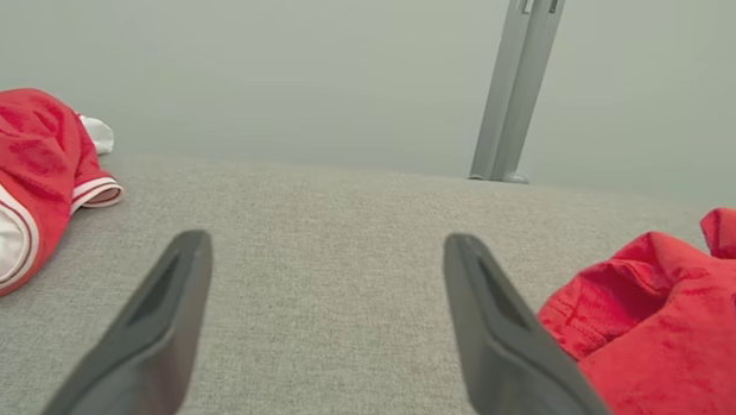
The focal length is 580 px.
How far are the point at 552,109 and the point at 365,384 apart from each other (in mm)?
645

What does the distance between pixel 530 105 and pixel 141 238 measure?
0.607m

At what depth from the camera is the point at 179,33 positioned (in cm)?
70.8

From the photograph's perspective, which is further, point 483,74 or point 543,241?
point 483,74

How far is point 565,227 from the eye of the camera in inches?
17.18

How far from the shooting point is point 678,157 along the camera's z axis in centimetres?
87.4

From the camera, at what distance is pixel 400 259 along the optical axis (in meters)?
0.363

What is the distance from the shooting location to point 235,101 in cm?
75.7

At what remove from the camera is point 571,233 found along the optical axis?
429 mm

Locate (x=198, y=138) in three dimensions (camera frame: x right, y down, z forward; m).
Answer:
(-0.231, -0.094, 0.775)

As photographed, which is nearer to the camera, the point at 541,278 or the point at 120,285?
the point at 120,285

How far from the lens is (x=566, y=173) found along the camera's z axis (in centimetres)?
86.7

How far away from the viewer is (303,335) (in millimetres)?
289

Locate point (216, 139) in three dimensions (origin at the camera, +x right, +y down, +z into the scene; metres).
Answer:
(-0.207, -0.093, 0.778)

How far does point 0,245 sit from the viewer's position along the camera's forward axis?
10.93 inches

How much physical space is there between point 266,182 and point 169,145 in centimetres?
38.8

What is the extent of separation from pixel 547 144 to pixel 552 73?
10.1 centimetres

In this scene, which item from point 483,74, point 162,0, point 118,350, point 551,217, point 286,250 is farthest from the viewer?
point 483,74

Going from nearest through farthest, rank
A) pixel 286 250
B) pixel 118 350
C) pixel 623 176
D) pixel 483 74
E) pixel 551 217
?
pixel 118 350 → pixel 286 250 → pixel 551 217 → pixel 483 74 → pixel 623 176

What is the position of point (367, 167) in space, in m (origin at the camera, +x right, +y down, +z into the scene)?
(-0.003, -0.057, 0.824)

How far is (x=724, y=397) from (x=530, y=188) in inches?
11.04

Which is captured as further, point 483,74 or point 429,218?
point 483,74

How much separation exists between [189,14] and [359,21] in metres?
0.210
